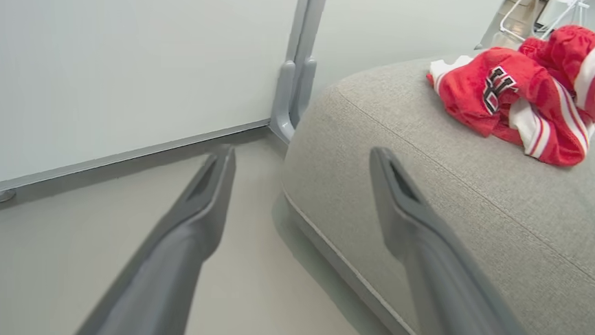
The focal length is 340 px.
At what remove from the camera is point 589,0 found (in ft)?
9.792

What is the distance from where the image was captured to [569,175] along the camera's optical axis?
39.2 centimetres

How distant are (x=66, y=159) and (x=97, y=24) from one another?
248mm

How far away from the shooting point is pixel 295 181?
56.4cm

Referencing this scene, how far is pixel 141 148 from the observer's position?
0.654m

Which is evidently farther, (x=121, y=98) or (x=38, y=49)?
(x=121, y=98)

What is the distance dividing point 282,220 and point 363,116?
0.322 meters

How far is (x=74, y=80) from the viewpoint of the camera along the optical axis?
492 mm

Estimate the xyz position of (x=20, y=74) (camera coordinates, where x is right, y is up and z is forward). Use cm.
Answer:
(-38.8, 12.9, 44.0)

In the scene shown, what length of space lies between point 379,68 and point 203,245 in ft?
1.801

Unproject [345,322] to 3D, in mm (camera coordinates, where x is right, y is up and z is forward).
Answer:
(79, -254, 568)

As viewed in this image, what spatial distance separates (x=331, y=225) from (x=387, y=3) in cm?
63.1

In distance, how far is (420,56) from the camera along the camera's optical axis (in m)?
1.109

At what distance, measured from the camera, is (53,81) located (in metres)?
0.474

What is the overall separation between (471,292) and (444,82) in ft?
1.405

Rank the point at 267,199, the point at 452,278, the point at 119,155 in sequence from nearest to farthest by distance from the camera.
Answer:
the point at 452,278 → the point at 119,155 → the point at 267,199

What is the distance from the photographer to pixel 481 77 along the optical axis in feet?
1.322

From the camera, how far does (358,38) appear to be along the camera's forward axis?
853mm

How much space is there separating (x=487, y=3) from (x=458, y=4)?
0.213 metres

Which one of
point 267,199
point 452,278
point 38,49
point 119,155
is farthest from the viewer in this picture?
point 267,199

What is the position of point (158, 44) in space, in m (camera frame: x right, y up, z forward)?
(-0.233, 0.207, 0.539)

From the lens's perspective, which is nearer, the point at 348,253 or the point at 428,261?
the point at 428,261
